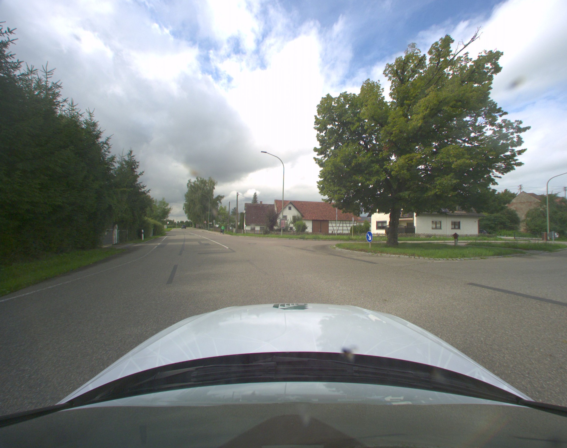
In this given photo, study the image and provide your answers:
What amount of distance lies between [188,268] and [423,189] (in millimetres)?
11964

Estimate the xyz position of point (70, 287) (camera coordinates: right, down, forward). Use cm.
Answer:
(-547, 162, 536)

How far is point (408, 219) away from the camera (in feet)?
103

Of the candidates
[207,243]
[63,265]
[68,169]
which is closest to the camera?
[63,265]

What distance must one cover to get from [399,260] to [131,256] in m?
12.9

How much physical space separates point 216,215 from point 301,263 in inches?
2994

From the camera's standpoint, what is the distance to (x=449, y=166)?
994 centimetres

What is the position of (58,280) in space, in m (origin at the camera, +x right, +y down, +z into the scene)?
(-6.56, 1.64, 6.08)

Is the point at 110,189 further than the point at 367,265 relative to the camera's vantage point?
Yes

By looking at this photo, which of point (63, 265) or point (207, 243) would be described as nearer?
point (63, 265)

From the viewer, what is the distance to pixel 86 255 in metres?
11.5

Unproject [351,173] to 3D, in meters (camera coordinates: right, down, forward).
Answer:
(3.50, -2.68, 11.61)

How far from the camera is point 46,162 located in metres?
7.37

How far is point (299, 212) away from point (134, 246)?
3709 centimetres

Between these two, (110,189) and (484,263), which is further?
(110,189)

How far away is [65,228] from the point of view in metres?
10.4

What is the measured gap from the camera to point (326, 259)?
940 cm

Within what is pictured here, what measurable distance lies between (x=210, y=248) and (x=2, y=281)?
8785 millimetres

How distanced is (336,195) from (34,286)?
13.8m

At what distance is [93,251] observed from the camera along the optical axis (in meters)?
12.9

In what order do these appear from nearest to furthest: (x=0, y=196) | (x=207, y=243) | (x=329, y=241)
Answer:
(x=0, y=196)
(x=207, y=243)
(x=329, y=241)

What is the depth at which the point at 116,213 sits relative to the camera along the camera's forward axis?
14.7 m

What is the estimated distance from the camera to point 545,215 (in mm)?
36571
